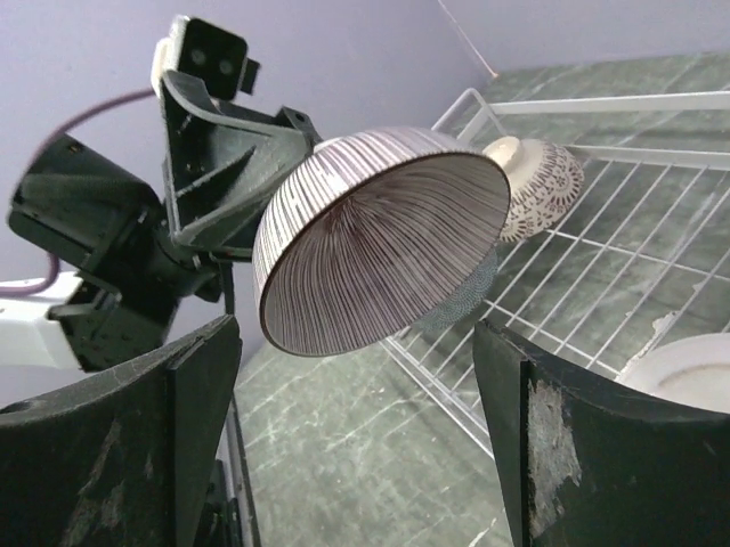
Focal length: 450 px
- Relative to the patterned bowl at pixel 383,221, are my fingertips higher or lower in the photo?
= lower
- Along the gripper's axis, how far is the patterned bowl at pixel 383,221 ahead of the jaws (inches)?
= 3.1
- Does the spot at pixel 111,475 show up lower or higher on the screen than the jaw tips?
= lower
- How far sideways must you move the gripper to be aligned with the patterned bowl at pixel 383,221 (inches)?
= 0.3 to the right
